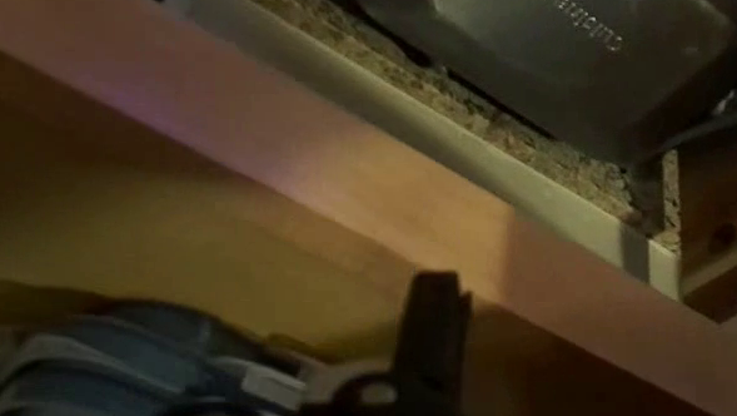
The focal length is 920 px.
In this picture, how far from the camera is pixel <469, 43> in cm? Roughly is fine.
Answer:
67 cm
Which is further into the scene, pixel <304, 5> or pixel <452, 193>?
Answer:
pixel <304, 5>
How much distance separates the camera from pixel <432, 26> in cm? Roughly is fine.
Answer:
67 cm
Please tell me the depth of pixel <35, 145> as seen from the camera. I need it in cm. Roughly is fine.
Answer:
27 cm
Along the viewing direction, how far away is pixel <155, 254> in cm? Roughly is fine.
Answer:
30 cm
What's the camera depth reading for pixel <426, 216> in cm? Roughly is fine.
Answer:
28 cm
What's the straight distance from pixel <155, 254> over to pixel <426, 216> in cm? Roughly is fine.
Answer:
8 cm
